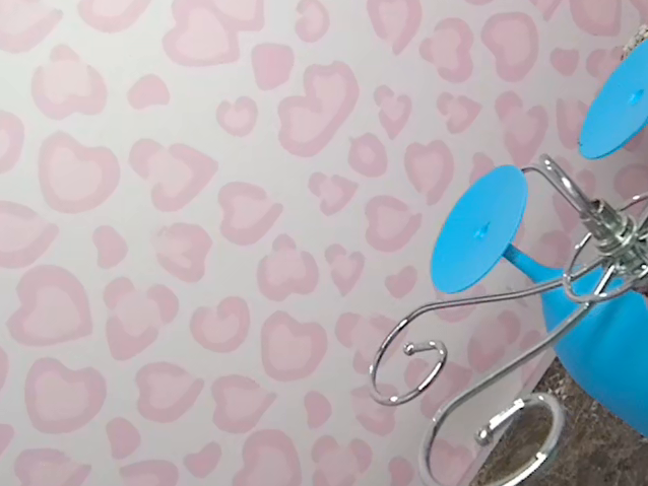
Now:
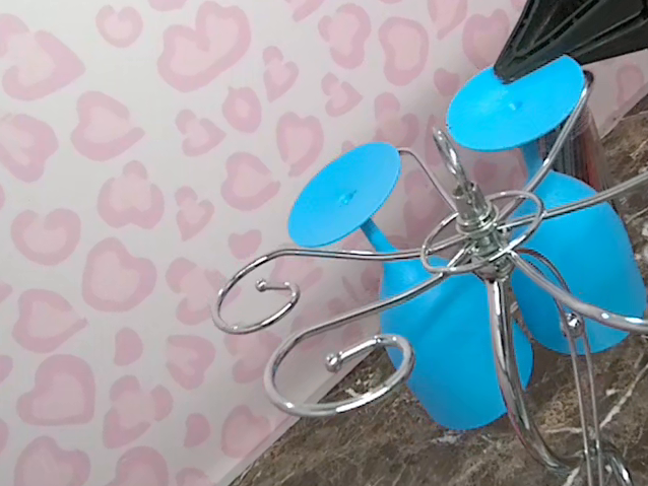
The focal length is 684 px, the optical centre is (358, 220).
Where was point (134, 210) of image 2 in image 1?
[292, 280]
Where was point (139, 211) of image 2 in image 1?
[296, 280]
